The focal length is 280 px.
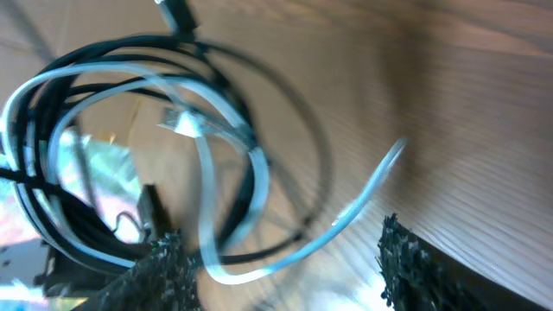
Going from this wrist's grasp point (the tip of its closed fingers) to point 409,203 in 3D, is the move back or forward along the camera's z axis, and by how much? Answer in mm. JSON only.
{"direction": "forward", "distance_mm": 94}

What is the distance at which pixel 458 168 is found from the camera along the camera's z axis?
0.558 feet

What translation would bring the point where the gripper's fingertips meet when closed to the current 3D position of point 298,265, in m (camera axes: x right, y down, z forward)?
(0.023, 0.067, 0.161)

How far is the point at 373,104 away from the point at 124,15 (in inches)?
30.55

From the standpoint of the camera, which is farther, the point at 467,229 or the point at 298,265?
the point at 298,265

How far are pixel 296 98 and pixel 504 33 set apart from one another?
0.574 ft

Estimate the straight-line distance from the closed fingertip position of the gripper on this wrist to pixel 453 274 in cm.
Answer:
5.3

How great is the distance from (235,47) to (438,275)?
42.4cm

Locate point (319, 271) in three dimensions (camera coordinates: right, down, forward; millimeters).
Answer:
(38, 99, 237)

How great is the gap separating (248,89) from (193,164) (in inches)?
6.88

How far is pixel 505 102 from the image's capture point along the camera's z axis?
0.158 meters

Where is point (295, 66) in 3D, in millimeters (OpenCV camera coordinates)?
(23, -97, 309)

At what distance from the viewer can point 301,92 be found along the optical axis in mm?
295

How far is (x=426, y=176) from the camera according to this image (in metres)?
0.184

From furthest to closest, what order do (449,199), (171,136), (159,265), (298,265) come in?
(171,136) > (298,265) > (449,199) > (159,265)

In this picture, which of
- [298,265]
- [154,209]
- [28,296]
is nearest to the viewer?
[298,265]

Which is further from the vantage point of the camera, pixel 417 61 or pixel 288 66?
pixel 288 66

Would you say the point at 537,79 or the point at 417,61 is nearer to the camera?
the point at 537,79

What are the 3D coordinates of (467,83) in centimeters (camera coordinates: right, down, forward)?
(12.1, -4.5, 17.4)

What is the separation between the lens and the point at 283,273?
0.880 feet

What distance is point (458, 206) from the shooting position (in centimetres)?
16.7

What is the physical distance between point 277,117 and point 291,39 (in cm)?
9.2

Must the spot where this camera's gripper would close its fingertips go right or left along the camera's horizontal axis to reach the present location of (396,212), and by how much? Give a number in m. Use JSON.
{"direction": "right", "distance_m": 0.086}

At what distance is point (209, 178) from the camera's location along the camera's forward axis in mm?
420

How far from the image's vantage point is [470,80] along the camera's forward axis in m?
0.173

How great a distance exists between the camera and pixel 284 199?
0.285m
